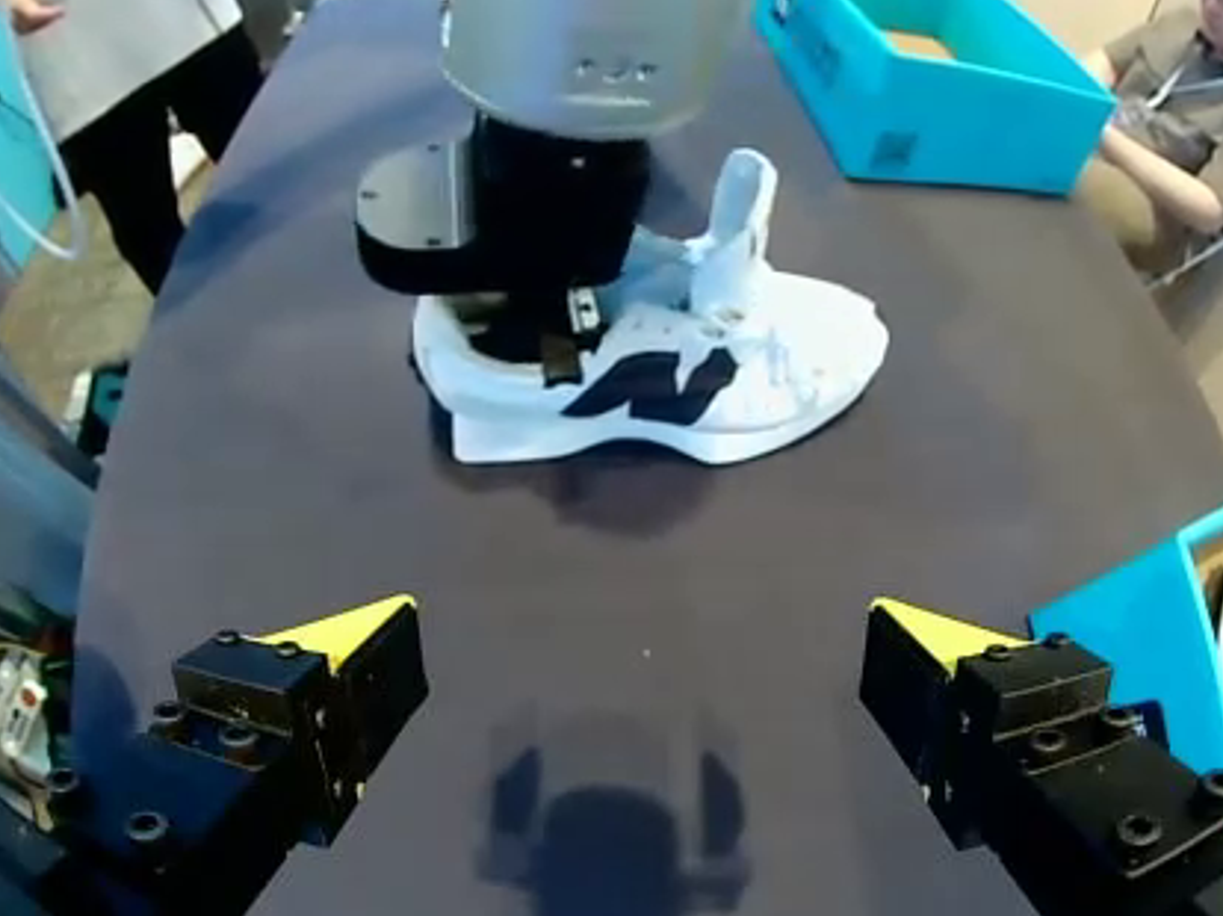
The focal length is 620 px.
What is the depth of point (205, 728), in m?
0.06
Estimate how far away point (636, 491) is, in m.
0.37
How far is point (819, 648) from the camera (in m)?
0.32
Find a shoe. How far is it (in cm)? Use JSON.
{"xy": [725, 359], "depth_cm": 34.0}
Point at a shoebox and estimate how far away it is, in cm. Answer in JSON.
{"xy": [929, 78], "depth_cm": 44.4}
